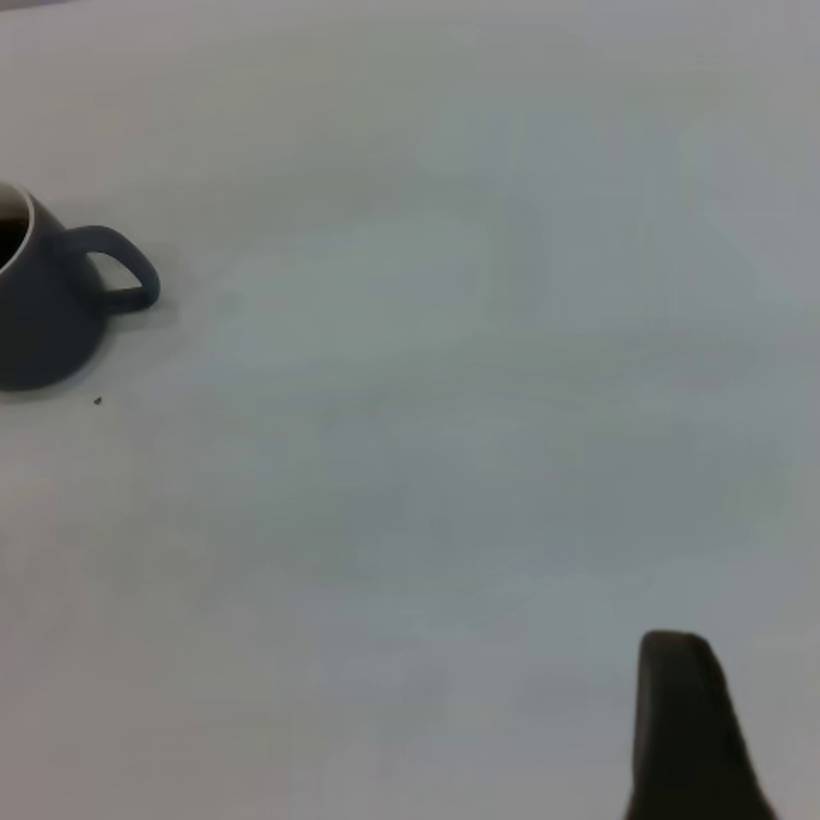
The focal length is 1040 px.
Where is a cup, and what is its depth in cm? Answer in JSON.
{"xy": [26, 284], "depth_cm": 51.2}
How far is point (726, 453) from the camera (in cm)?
51.6
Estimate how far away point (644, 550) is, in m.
0.494
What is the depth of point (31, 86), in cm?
67.3
